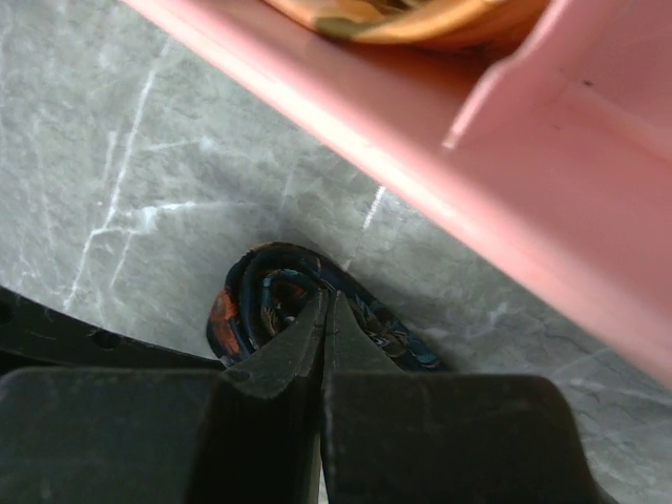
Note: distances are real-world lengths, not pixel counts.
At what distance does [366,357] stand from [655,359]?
2.23 inches

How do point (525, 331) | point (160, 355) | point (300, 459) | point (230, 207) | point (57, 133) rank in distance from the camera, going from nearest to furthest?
point (300, 459) < point (525, 331) < point (160, 355) < point (230, 207) < point (57, 133)

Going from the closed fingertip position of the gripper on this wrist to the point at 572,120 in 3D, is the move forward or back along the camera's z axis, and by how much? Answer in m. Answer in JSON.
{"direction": "back", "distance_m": 0.058}

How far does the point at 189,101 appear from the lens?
6.90 inches

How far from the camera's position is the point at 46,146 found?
25.5 cm

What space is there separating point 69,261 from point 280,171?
21.7 cm

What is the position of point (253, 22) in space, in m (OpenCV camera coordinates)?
(-0.012, -0.029, 0.053)

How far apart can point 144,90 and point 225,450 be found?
0.194 meters

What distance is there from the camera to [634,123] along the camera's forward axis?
0.095 meters

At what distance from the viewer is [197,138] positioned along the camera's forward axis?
18.0 centimetres

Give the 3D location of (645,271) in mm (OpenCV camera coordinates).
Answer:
(31, 2, 42)

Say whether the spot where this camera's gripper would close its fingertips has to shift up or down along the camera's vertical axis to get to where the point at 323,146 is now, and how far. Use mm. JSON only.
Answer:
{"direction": "up", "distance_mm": 55}

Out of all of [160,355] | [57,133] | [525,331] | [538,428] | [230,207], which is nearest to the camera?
[538,428]

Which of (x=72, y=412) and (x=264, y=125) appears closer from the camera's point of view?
(x=72, y=412)

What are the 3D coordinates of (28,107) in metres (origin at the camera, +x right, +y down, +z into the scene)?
(-0.194, -0.087, 0.251)

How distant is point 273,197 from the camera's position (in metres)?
0.168

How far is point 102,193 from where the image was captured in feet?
0.778

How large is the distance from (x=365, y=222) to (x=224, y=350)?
0.230 feet

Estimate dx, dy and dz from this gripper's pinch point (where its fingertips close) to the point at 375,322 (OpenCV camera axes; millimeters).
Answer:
(17, 8, 1)

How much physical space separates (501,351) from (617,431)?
0.040 m

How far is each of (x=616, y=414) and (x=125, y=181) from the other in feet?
0.781

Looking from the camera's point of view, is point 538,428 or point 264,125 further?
point 264,125

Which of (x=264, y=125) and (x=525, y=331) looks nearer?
(x=525, y=331)

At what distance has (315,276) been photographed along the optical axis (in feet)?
0.511

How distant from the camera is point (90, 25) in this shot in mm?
194

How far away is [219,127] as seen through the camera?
0.171m

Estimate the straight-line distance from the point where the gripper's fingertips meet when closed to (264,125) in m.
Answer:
0.071
